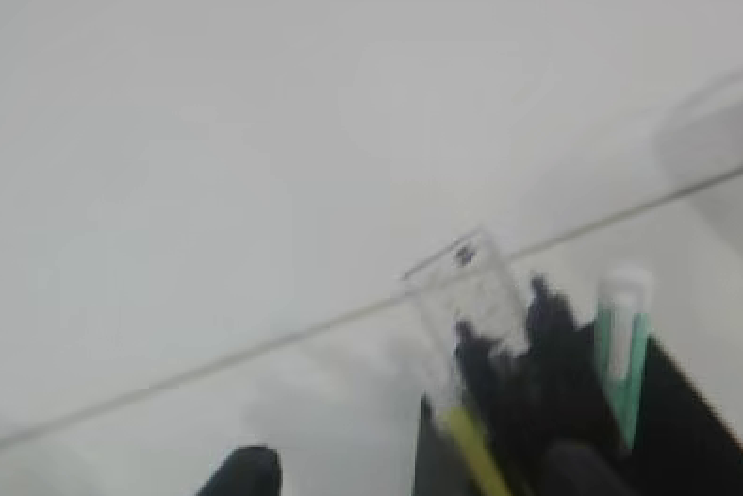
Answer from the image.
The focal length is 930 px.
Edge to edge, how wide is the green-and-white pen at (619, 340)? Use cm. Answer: Around 1.5 centimeters across.
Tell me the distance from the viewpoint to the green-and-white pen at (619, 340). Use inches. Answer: About 10.5 inches from the camera.
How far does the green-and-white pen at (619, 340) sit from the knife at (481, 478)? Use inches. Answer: Just about 2.2 inches.
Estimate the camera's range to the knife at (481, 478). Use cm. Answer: 25.2 centimeters from the camera.
